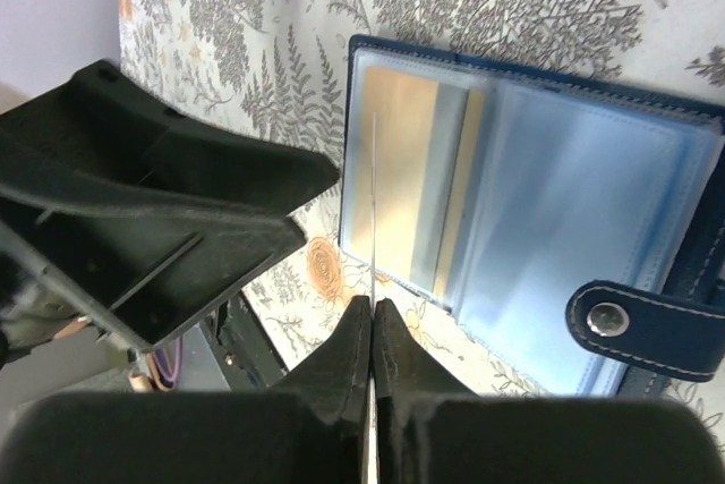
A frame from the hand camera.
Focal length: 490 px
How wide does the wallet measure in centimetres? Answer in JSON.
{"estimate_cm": 10.1}
